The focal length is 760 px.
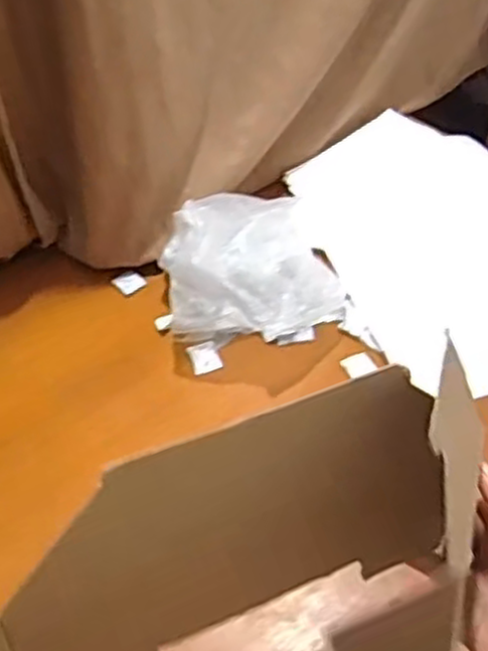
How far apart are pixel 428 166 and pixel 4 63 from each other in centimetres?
56.9

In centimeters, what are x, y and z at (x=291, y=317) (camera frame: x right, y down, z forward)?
(4.9, -1.1, 78.8)

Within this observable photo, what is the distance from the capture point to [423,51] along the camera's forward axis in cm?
109.9

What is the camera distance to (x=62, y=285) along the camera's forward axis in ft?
3.118

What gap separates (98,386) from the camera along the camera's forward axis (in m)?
0.851

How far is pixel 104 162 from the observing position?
81.8cm

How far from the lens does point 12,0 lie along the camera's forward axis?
72.5 centimetres

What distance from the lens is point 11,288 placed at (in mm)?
956

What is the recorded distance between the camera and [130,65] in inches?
29.85

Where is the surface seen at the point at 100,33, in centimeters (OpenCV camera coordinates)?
(-13.9, -28.5, 72.0)

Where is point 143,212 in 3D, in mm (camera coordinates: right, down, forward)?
(-116, -133, 871)

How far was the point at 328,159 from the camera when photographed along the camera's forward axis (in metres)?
1.035

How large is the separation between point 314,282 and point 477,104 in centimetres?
114.8

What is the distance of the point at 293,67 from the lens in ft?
3.082
